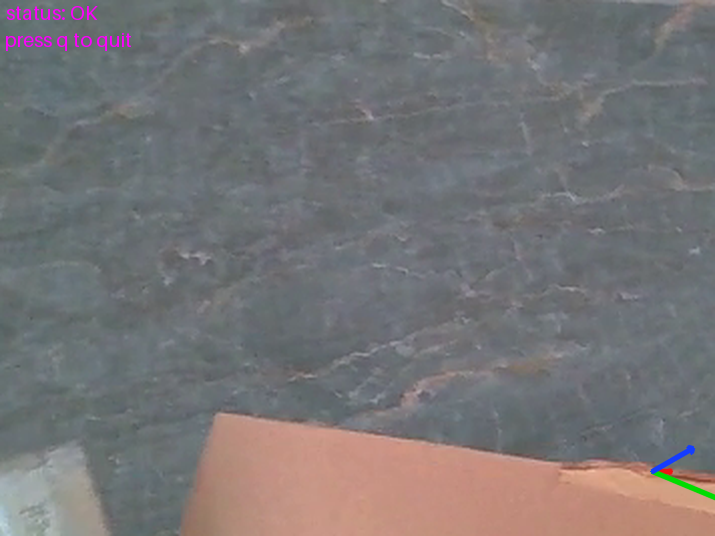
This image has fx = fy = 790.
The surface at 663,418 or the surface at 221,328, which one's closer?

Pretty sure it's the surface at 663,418.

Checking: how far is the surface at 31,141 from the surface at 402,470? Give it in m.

They're about 0.508 m apart.

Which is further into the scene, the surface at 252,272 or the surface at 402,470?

Farther: the surface at 252,272

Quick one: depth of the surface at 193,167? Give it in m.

Looks like 0.530 m.

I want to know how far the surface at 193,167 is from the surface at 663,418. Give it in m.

Best guess: 0.332 m.

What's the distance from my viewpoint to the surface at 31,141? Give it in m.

0.583 m from the camera.

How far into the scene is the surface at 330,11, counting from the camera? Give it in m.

The depth is 0.560 m.

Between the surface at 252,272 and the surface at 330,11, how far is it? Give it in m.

About 0.203 m.

